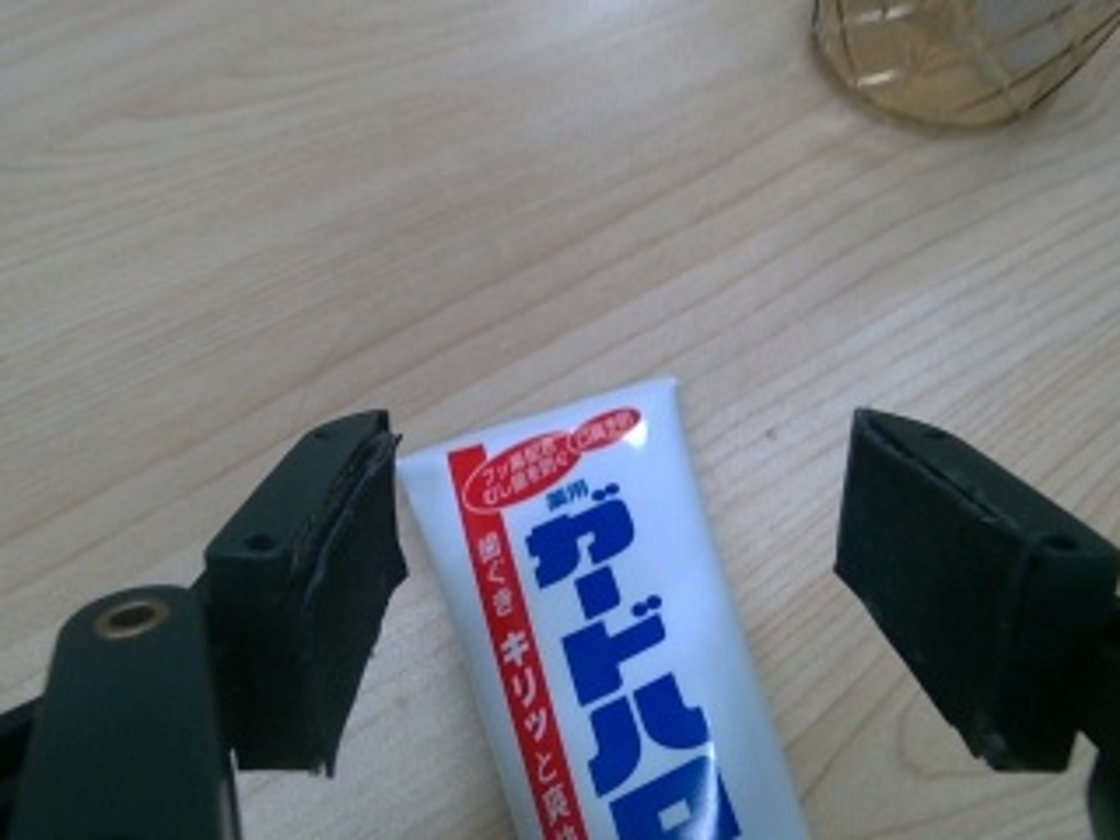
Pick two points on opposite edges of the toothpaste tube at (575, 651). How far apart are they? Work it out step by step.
Physical size: about 4.7 cm
Endpoints: (475, 681), (733, 606)
Size in the image = sqrt((733 - 475)^2 + (681 - 606)^2) = 269 px
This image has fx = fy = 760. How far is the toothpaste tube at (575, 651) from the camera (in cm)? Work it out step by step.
Distance from the camera = focal length * physical size / size in the image = 760 * 4.7 / 269 = 13.3 cm
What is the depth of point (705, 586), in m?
0.132
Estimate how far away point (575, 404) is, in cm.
16.2
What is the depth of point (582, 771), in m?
0.116
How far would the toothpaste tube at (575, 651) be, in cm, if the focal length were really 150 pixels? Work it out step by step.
Distance from the camera = focal length * physical size / size in the image = 150 * 4.7 / 269 = 2.6 cm
